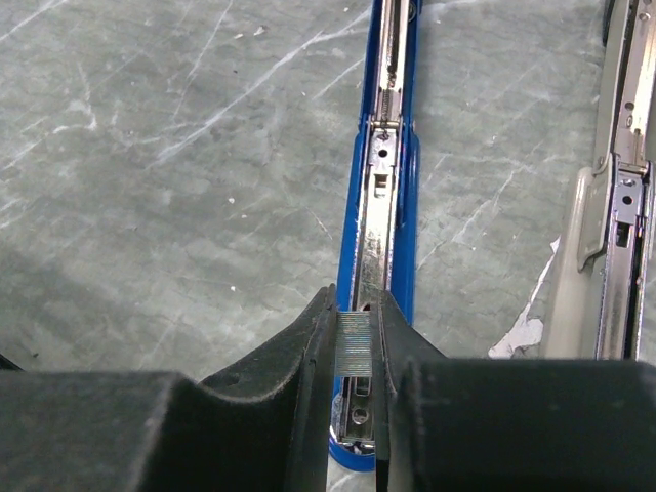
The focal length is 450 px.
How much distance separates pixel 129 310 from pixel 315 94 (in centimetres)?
14.2

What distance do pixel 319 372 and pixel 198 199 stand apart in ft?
0.54

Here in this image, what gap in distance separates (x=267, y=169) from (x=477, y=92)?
11.5cm

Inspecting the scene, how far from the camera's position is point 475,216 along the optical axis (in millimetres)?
206

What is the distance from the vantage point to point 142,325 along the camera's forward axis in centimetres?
21.9

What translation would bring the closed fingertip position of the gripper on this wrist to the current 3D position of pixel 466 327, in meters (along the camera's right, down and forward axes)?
(0.052, 0.018, 0.044)

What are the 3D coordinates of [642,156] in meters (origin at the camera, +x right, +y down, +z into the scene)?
(0.134, -0.038, 0.176)

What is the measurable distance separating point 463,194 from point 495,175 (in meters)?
0.02

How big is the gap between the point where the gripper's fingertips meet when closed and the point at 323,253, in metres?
0.07

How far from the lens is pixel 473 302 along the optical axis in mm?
195

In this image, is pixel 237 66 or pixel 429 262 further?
pixel 237 66

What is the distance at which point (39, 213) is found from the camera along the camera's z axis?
0.25m

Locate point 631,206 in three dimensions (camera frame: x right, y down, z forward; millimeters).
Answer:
(125, -16, 169)

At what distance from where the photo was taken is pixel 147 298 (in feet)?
0.73

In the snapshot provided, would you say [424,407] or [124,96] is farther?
[124,96]

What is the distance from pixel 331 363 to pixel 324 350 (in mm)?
15

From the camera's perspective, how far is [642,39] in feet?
0.62

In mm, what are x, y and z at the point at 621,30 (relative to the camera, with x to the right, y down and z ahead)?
(137, -101, 192)

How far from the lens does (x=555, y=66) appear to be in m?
0.22

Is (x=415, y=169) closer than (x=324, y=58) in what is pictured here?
Yes

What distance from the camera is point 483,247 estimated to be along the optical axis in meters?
0.20

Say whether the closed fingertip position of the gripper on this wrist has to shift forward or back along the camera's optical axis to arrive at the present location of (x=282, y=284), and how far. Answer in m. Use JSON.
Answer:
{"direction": "forward", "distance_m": 0.064}

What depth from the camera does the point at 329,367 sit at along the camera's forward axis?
11.1 centimetres

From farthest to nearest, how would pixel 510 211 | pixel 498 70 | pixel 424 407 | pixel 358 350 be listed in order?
pixel 498 70, pixel 510 211, pixel 358 350, pixel 424 407

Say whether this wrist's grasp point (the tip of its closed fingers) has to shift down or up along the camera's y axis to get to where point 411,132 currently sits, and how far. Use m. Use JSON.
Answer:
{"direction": "up", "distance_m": 0.070}

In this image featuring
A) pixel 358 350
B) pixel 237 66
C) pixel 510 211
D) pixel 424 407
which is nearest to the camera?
pixel 424 407

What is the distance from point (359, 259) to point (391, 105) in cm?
7.5
